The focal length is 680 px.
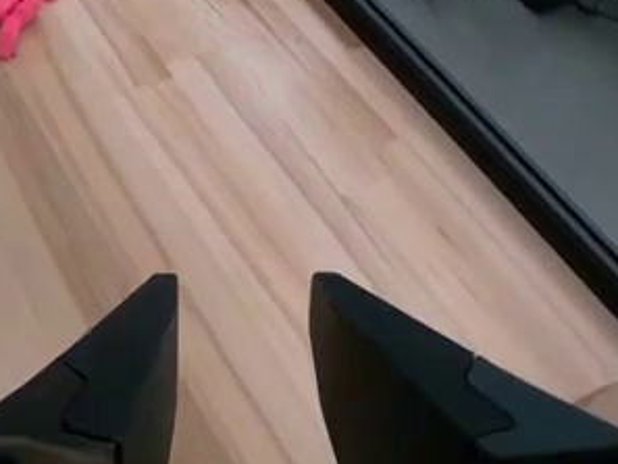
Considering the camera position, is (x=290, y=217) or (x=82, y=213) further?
(x=290, y=217)

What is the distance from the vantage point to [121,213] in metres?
0.322

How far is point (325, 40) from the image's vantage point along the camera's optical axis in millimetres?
468

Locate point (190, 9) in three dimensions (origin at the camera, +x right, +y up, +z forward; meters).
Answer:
(-0.078, 0.148, 0.433)

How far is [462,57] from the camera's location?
2060mm

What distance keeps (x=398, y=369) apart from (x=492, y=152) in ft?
1.274

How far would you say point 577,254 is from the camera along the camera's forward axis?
42.6cm

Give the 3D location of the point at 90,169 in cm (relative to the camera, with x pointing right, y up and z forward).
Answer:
(-11.1, 3.1, 32.9)

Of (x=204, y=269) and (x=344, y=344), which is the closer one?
(x=344, y=344)

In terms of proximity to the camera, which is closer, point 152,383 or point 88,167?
point 152,383

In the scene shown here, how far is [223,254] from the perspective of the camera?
1.093 ft

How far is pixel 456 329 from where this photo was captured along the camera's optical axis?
1.201 ft

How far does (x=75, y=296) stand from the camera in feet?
0.945

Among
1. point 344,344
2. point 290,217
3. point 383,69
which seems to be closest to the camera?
point 344,344

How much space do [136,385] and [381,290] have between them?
0.300 meters

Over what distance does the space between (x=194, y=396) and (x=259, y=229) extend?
9.8 centimetres

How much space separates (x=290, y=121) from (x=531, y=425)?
1.159ft

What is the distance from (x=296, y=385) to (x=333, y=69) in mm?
230

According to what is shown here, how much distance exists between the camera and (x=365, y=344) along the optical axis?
0.086 meters

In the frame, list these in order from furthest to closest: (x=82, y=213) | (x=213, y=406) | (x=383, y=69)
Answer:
1. (x=383, y=69)
2. (x=82, y=213)
3. (x=213, y=406)

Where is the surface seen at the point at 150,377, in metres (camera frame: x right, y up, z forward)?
(-0.017, -0.016, 0.072)

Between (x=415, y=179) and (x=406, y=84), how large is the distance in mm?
85

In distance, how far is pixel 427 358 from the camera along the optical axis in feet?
0.259
